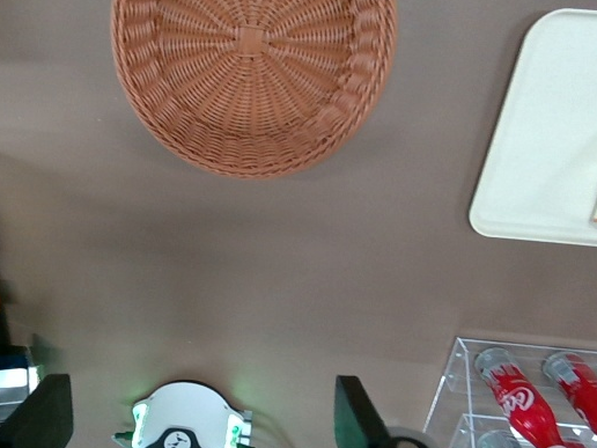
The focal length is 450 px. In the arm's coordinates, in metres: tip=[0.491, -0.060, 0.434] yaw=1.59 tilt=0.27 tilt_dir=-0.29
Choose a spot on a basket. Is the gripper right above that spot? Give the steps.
Basket: pixel (253, 58)
Going straight down, the gripper lands at: (256, 142)
Offset right in the picture: about -0.005 m
Offset up in the picture: about 0.094 m
Picture right, in the arm's axes = (cos(yaw), sin(yaw)) = (cos(1.59), sin(1.59)) = (-0.019, 1.000)
Picture up, in the arm's axes = (-sin(yaw), cos(yaw)) = (-1.000, -0.019)
Move = offset right * picture right + offset up * picture up = -0.005 * (-0.019, 1.000) + 0.094 * (-1.000, -0.019) = (-0.094, -0.007) m
Goal = tip + move = (0.491, -0.060) + (-0.094, -0.007) = (0.397, -0.067) m
Distance to move = sqrt((-0.094)^2 + (-0.007)^2) = 0.094 m
Lined up (within 0.02 m)? 0.094 >= 0.02, so no
